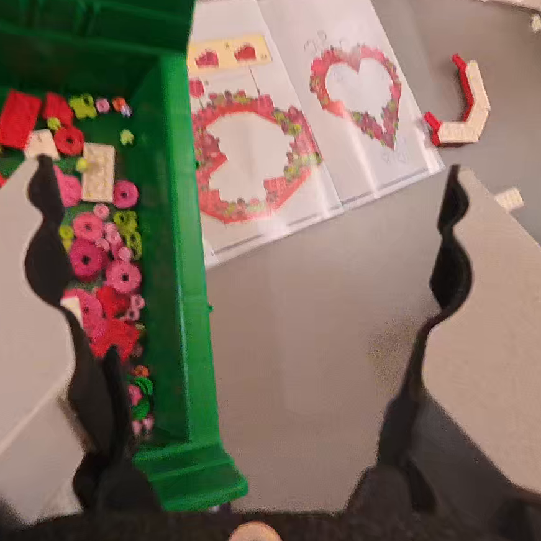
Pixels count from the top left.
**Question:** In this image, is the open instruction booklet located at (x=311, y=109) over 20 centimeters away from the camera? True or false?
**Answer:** True

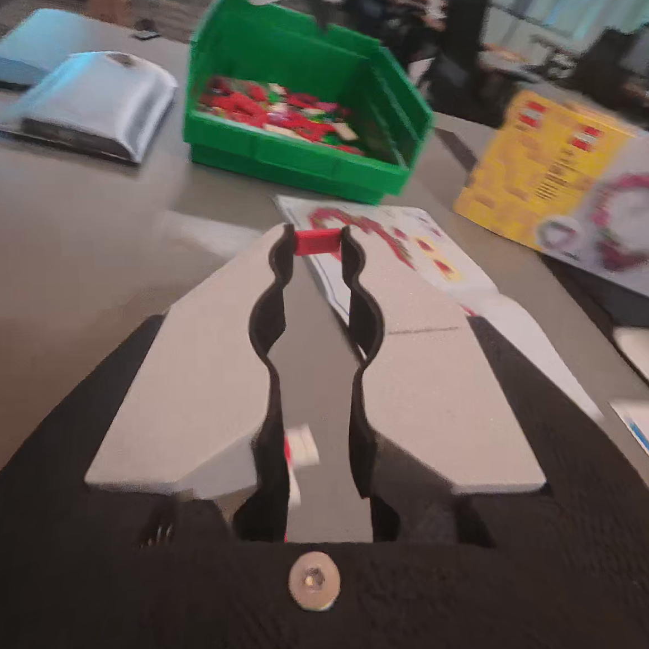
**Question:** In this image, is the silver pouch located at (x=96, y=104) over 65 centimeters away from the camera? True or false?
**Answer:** False

